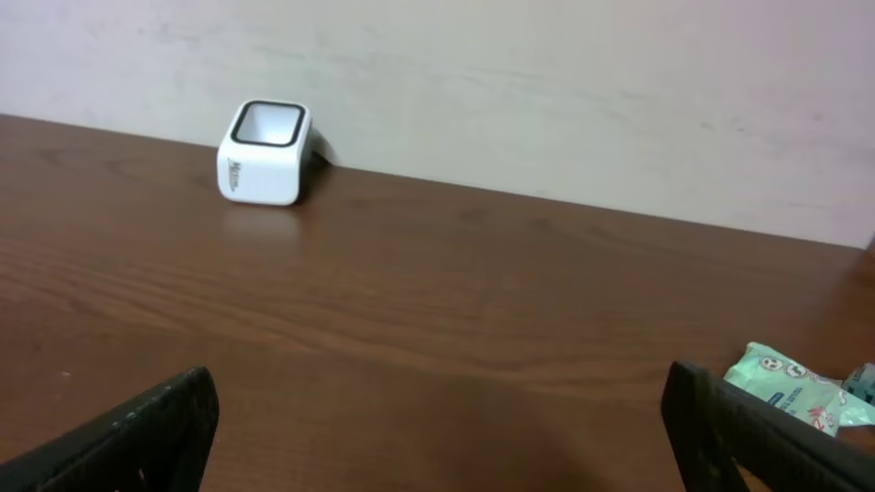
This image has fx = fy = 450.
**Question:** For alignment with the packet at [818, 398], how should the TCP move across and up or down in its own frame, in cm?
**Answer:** Right: 26.9 centimeters, then down: 15.6 centimeters.

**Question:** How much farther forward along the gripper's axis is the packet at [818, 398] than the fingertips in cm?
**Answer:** Around 16.6 centimeters.

